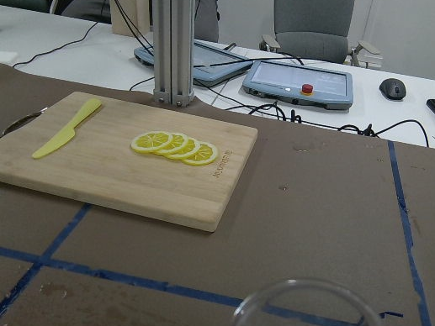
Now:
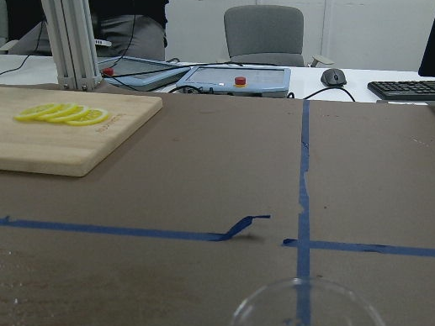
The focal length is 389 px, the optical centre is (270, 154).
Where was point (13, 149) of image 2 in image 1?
[146, 194]
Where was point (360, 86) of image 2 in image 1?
[419, 100]
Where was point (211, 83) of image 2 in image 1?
[277, 86]
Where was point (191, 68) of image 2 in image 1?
[253, 62]
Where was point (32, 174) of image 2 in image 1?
[166, 223]
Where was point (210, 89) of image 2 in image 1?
[278, 94]
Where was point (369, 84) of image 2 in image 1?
[429, 101]
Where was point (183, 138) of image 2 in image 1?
[288, 186]
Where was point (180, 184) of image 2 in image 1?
[302, 252]
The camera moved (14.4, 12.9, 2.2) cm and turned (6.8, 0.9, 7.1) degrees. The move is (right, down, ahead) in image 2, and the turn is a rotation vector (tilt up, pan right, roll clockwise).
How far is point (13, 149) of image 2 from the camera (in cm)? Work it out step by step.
Same point in image 1: (146, 194)
Lens distortion: small
With the camera's turn undone = (146, 194) rotated by (-6.8, -0.9, -7.1) degrees = (145, 258)
Parallax in x = 145 - 13 = 132 px
Pixels from centre = 145 - 270 = -125 px
Depth = (focal length × move right - pixels from centre × move ahead) / parallax = (389 × 14.4 - (-125) × 2.2) / 132 = (5601.6 - (-275)) / 132 = 5876.6 / 132 = 44.5 cm
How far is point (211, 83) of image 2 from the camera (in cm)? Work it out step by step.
Same point in image 1: (277, 86)
Lens distortion: small
With the camera's turn undone = (277, 86) rotated by (-6.8, -0.9, -7.1) degrees = (265, 133)
Parallax in x = 265 - 211 = 54 px
Pixels from centre = 265 - 270 = -5 px
Depth = (focal length × move right - pixels from centre × move ahead) / parallax = (389 × 14.4 - (-5) × 2.2) / 54 = (5601.6 - (-11)) / 54 = 5612.6 / 54 = 103.9 cm
